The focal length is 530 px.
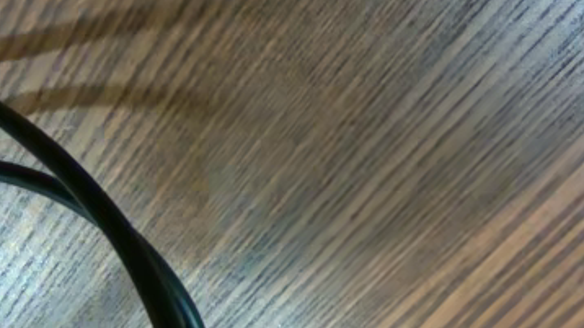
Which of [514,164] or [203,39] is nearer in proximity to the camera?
[203,39]

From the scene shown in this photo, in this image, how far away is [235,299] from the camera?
11.4 centimetres

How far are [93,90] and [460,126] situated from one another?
0.069 meters

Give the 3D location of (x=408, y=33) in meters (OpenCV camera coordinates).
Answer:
(0.020, -0.023, 0.098)

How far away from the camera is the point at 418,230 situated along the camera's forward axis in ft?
0.377

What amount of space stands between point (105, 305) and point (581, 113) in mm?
102

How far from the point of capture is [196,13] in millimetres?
90

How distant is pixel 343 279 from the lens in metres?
0.117

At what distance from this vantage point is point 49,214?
99mm

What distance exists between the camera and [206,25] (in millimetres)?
91

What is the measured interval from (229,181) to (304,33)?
0.031 m

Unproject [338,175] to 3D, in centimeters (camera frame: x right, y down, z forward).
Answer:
(0.9, 0.2, 10.6)

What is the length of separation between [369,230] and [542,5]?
0.168 ft

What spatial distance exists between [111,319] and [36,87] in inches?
2.09

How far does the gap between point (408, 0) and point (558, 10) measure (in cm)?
2.7

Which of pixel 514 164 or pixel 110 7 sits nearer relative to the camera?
pixel 110 7

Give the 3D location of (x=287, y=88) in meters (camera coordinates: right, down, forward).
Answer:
(-0.001, -0.014, 0.098)

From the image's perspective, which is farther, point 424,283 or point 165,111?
point 424,283

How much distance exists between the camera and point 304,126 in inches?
3.99

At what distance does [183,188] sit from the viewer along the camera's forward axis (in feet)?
0.334

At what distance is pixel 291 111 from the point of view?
10.0 cm
